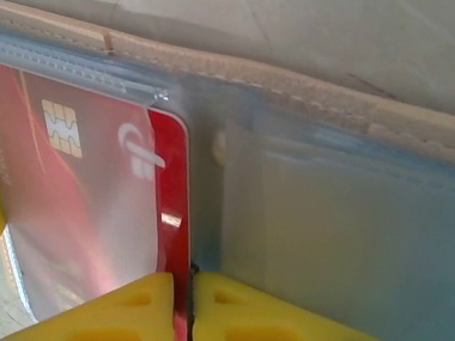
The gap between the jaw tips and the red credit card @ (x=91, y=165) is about 0.032 m.
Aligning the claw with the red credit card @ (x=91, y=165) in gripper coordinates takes 0.018 m left and 0.024 m up.
